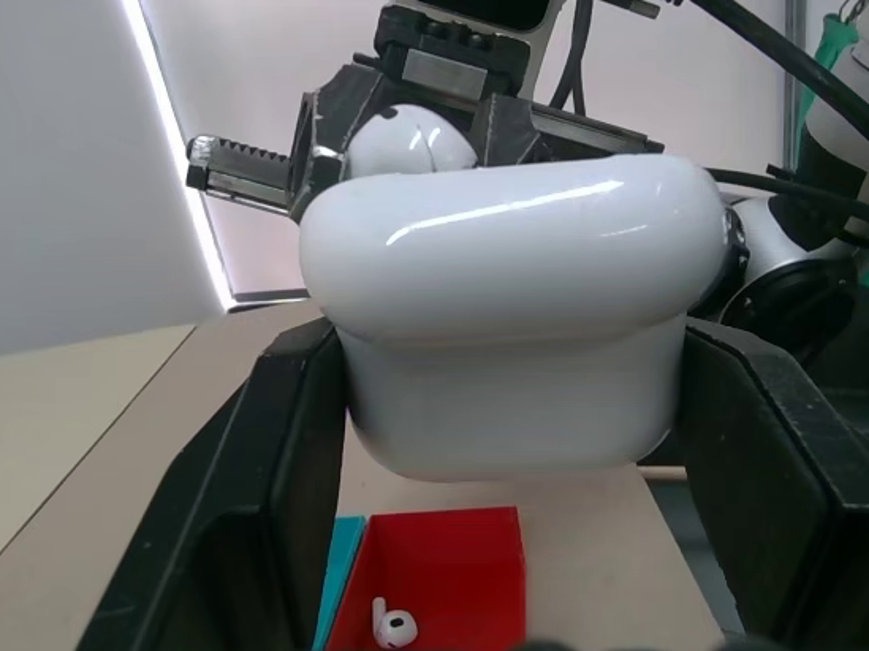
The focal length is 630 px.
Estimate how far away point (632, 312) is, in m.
0.08
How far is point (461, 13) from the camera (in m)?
0.16
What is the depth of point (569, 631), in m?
0.25
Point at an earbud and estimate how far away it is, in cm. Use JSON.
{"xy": [394, 629], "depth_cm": 26.0}
